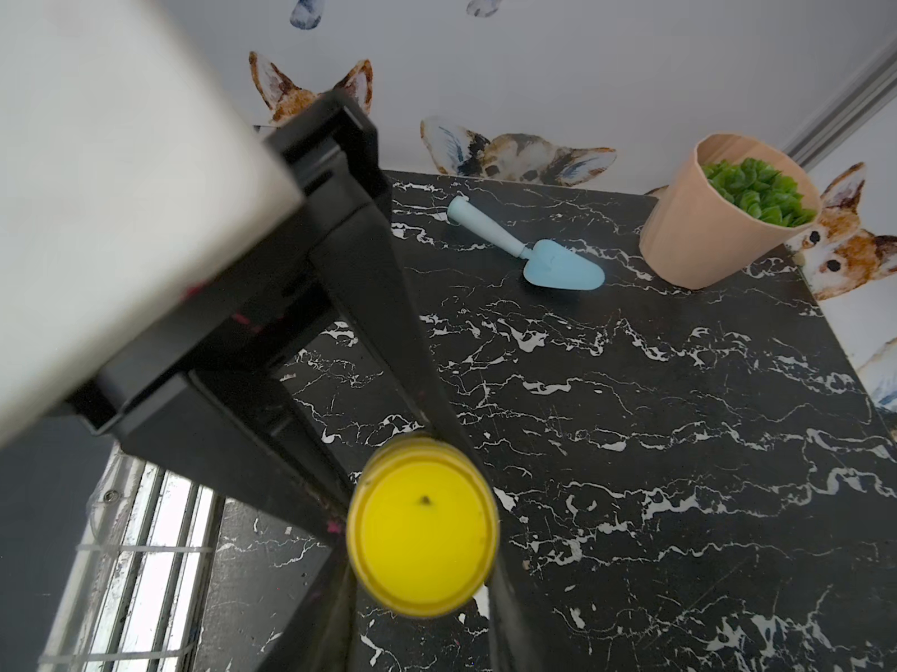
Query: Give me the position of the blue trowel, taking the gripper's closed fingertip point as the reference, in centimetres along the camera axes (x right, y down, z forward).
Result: [14.0, -14.3, 35.3]
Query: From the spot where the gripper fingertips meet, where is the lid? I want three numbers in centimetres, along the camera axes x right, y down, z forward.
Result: [0.0, -1.4, -1.5]
